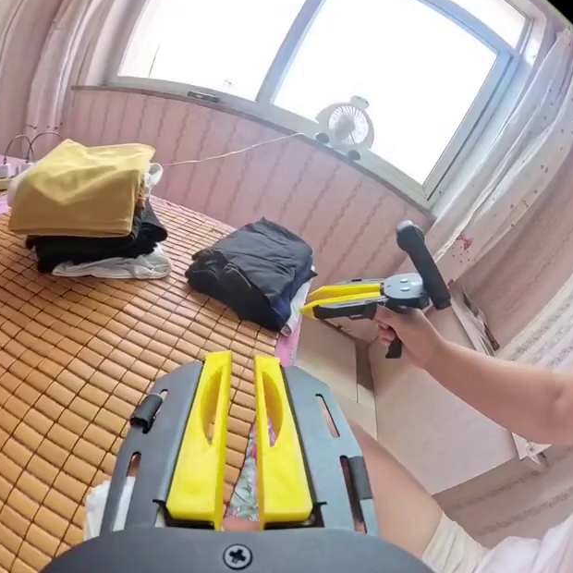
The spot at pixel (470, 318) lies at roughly 96.1 centimeters from the camera.
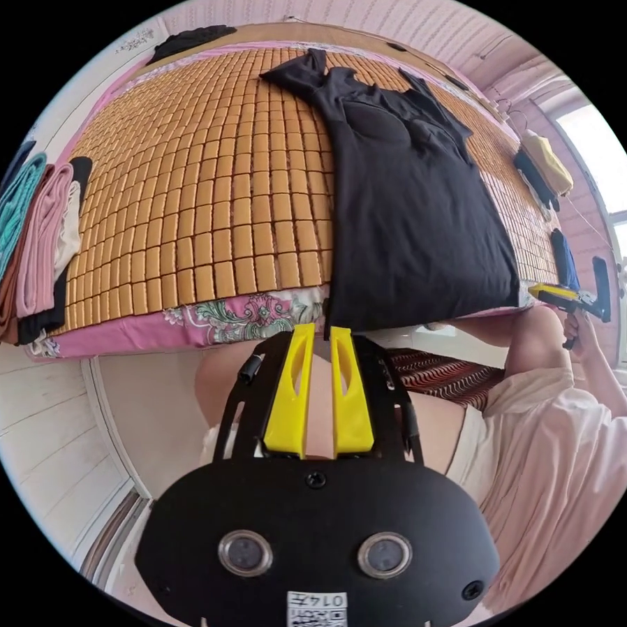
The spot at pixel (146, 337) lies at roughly 17.9 centimeters from the camera.
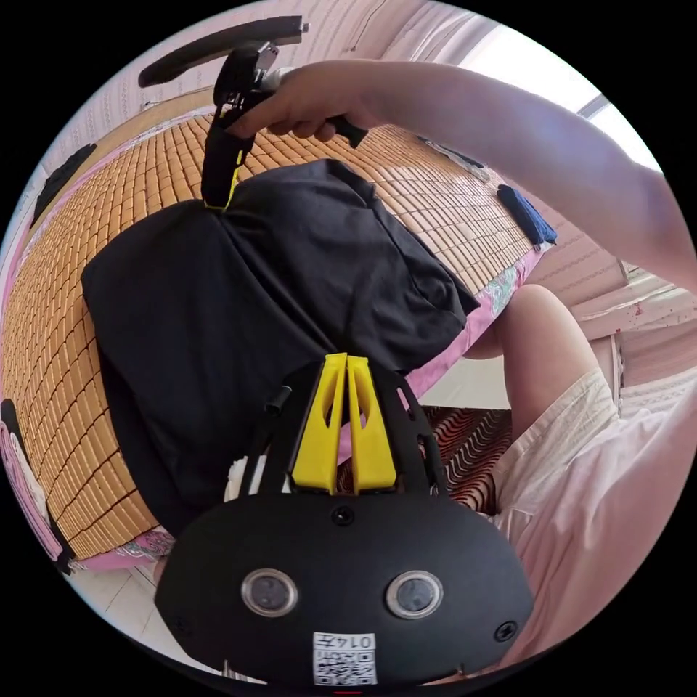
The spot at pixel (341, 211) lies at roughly 16.4 centimeters from the camera.
